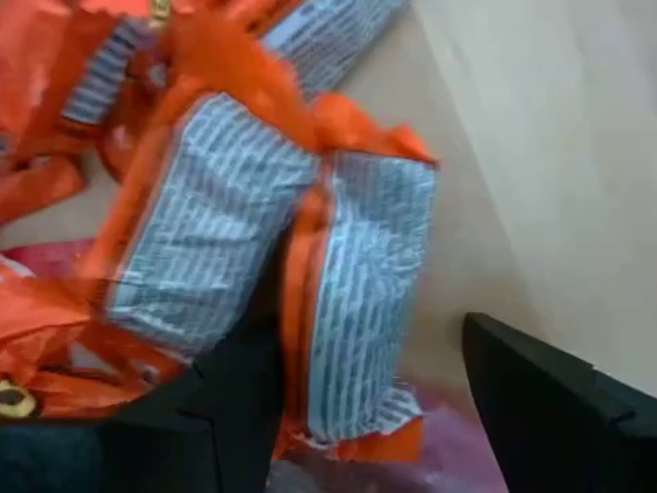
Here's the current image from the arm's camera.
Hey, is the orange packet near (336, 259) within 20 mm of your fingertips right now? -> no
